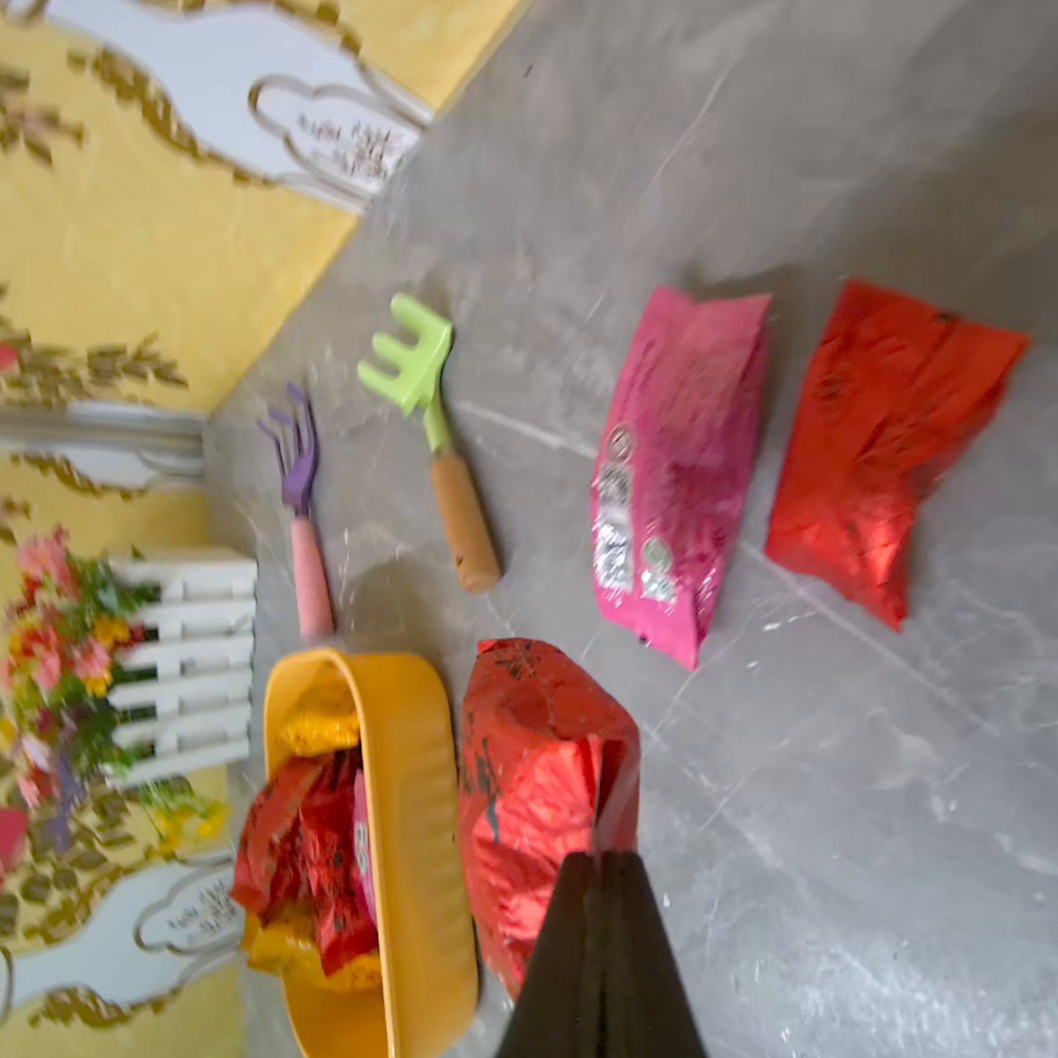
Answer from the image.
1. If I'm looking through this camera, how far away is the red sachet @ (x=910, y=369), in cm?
17.8 centimetres
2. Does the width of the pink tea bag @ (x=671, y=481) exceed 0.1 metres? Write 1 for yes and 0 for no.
0
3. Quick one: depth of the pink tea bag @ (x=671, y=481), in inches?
9.0 inches
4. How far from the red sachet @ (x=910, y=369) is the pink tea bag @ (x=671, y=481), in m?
0.085 metres
